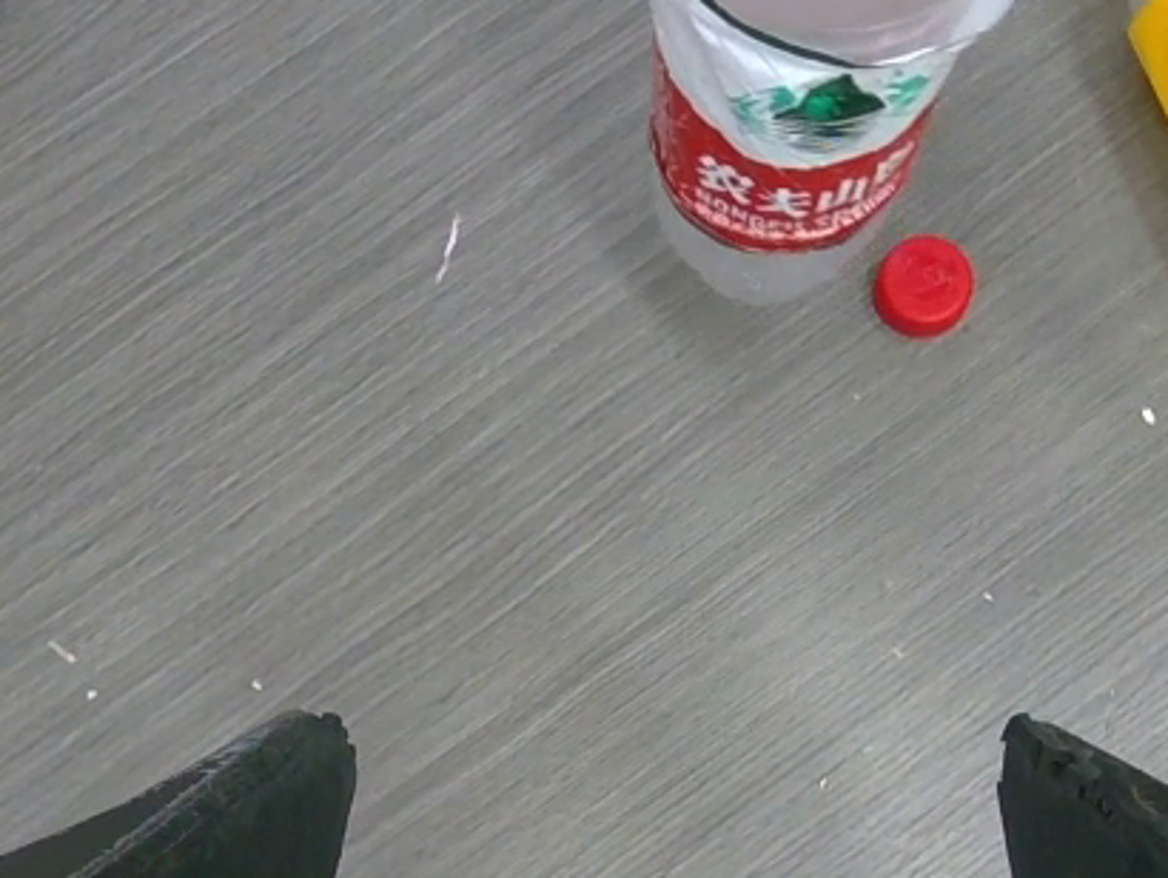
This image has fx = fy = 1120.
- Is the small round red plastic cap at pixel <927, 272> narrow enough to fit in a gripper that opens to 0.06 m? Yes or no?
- Yes
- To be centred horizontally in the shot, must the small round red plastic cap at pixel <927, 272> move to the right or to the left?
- Left
